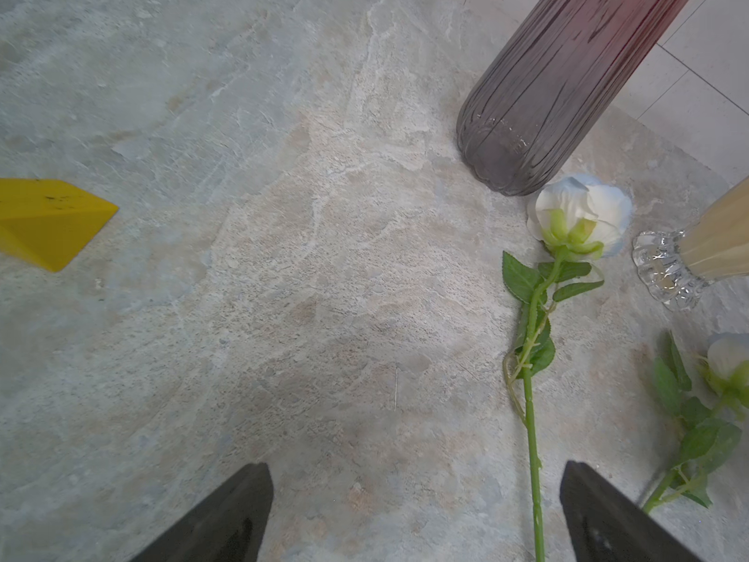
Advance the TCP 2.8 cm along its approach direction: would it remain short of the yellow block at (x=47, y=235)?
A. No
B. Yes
B. Yes
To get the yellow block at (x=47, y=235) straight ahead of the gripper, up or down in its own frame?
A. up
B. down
A. up
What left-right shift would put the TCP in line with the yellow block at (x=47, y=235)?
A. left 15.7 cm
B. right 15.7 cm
A. left 15.7 cm
